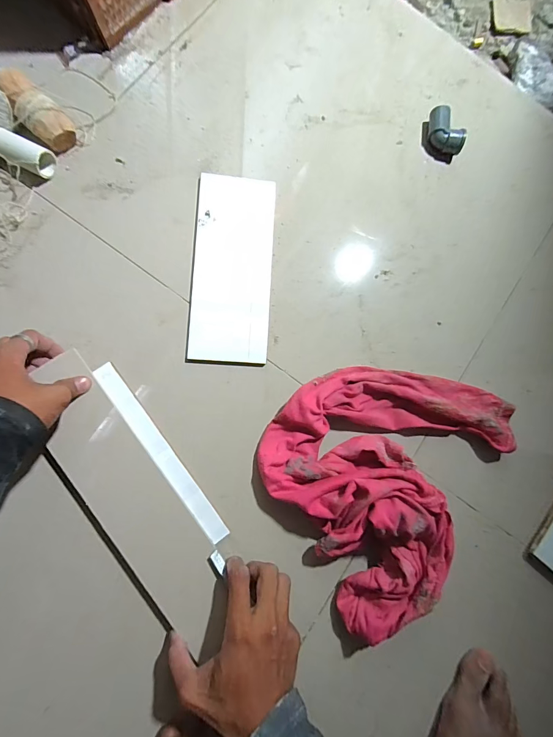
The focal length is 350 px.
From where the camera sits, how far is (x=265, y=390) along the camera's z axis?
1.442ft

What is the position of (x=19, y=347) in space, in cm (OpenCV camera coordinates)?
(-26.3, -2.2, 35.3)

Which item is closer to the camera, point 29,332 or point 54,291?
point 29,332

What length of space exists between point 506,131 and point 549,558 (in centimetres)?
60.1

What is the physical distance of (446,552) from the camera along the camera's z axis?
386mm

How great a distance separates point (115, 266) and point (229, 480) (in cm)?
30.4

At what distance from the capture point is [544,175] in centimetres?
51.9

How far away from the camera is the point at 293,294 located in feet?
1.520

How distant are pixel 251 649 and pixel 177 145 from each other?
59.1cm

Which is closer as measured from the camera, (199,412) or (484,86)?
(199,412)

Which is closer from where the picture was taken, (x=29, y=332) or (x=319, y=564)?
(x=29, y=332)

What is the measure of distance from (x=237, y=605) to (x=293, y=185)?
51.2 centimetres

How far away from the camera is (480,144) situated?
51.5 centimetres

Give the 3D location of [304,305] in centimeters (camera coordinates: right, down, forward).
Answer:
(3.7, -8.5, 46.3)

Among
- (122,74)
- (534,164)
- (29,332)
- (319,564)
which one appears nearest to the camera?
(29,332)

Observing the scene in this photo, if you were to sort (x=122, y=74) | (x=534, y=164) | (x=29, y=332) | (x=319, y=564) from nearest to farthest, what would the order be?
(x=29, y=332) < (x=319, y=564) < (x=122, y=74) < (x=534, y=164)

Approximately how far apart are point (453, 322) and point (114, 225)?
1.533 feet

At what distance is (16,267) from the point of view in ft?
1.386

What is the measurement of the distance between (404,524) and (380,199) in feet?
1.383

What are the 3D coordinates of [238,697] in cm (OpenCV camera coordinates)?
(-3.5, 30.2, 31.7)

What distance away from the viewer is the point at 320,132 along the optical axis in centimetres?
48.7

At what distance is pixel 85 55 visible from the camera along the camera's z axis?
1.497 ft

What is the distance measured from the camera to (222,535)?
0.409m
